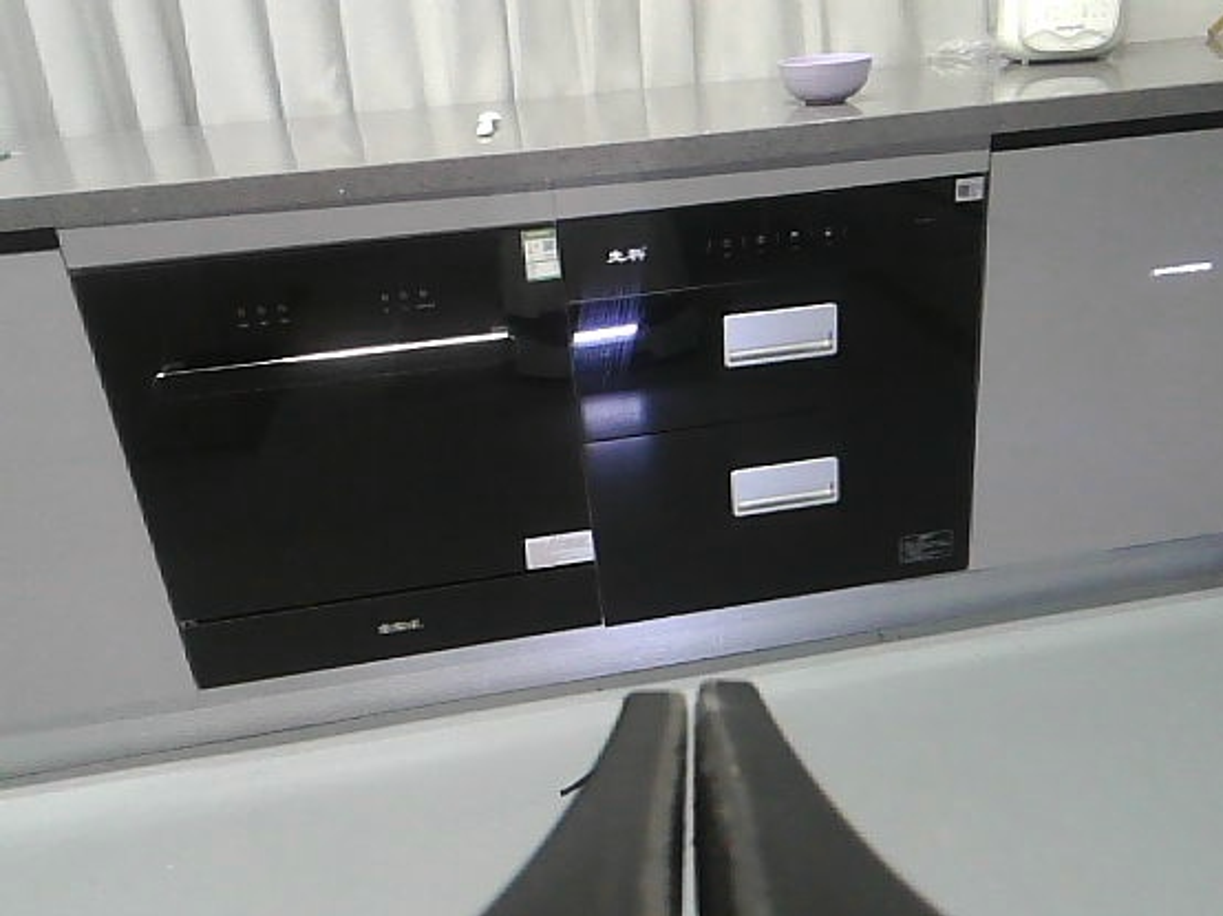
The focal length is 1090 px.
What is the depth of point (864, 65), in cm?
148.5
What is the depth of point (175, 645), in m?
1.52
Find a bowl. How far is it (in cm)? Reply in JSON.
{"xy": [822, 78], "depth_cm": 147.8}
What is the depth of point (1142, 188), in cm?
150.6
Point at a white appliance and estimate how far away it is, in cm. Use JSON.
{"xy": [1067, 34], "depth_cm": 174.8}
